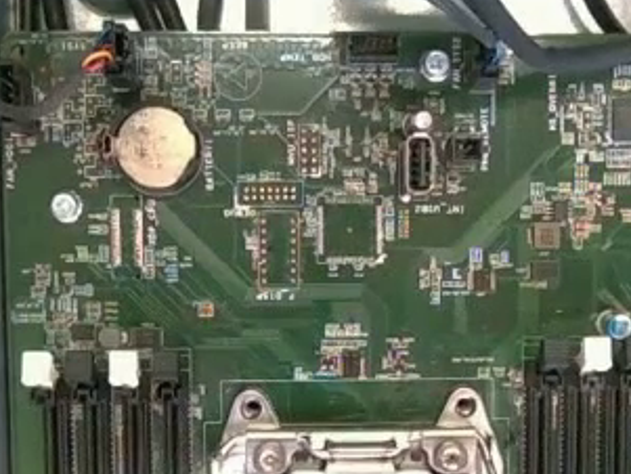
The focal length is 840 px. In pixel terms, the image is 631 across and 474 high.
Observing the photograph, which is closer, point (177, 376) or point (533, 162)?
point (177, 376)

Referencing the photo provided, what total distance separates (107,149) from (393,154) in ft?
0.24

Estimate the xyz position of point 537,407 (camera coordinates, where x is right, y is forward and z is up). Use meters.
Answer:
(0.058, 0.212, -0.045)

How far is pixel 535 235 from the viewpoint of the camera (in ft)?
0.70

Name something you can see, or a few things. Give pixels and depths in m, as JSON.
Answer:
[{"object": "closed cpu cover", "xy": [346, 462], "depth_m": 0.207}]

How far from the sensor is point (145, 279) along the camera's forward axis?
0.21 metres

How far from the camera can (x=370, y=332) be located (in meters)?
0.21

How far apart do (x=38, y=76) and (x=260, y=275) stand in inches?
2.96

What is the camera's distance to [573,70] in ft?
0.69

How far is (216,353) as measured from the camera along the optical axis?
214 millimetres

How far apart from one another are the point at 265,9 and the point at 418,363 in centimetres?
10.4

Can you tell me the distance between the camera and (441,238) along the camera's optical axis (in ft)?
0.71

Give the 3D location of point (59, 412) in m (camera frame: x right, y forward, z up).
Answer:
(-0.065, 0.209, -0.044)

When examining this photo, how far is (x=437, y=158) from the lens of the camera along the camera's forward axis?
216 mm

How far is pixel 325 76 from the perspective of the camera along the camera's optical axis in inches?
8.63

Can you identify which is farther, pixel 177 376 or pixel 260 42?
pixel 260 42

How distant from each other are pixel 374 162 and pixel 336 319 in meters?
0.04
